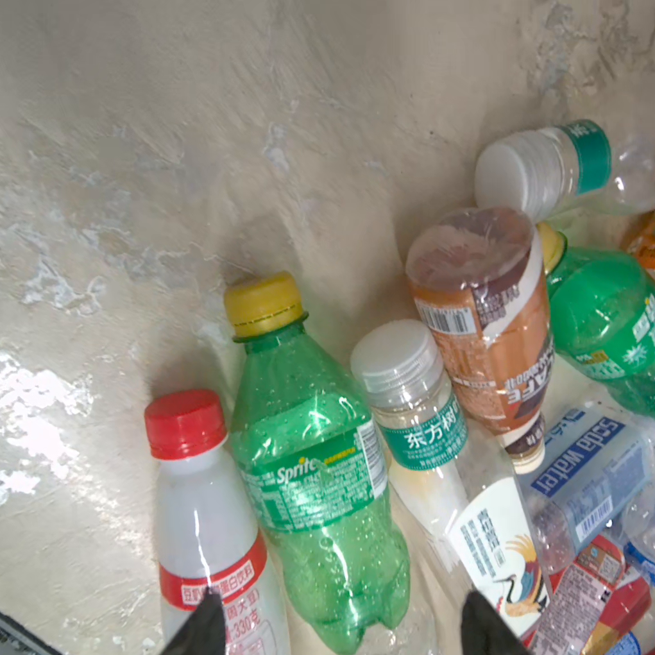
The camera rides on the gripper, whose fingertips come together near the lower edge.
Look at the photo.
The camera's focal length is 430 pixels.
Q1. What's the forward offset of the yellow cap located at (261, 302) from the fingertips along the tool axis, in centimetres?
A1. 9.4 centimetres

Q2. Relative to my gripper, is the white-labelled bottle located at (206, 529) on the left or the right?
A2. left

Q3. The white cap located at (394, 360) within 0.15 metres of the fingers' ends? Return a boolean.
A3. true

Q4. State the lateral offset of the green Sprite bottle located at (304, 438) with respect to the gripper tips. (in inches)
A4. 0.5 inches to the left

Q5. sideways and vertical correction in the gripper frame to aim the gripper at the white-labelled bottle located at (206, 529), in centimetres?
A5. 5.3 centimetres to the left / 4.5 centimetres down

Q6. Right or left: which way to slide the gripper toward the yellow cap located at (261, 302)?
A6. left

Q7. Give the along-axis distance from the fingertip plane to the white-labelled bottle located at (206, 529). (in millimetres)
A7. 67 millimetres

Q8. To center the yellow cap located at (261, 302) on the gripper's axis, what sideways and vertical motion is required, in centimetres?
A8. 2.8 centimetres to the left / 3.5 centimetres up

